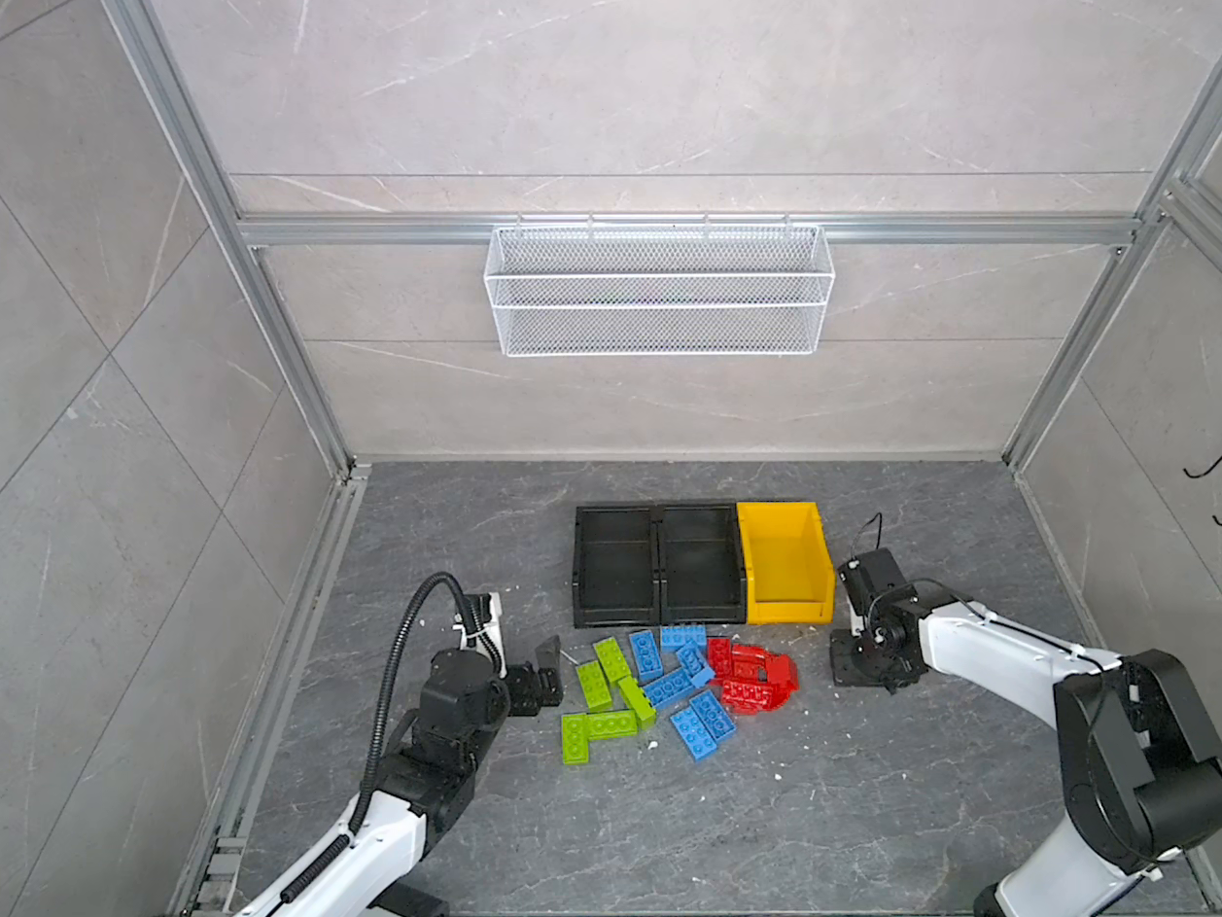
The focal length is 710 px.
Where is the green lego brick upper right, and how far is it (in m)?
(612, 661), 0.963 m
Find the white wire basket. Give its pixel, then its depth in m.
(776, 299), 0.957 m
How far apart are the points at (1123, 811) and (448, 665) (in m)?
0.532
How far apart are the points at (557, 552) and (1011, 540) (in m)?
0.722
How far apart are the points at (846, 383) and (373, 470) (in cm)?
81.7
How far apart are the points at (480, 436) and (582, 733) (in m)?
0.570
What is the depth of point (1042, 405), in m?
1.167
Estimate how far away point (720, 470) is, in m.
1.222
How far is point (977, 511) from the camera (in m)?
1.167
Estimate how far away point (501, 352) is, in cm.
95.8
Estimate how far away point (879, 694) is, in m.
0.957
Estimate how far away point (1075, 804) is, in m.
0.507
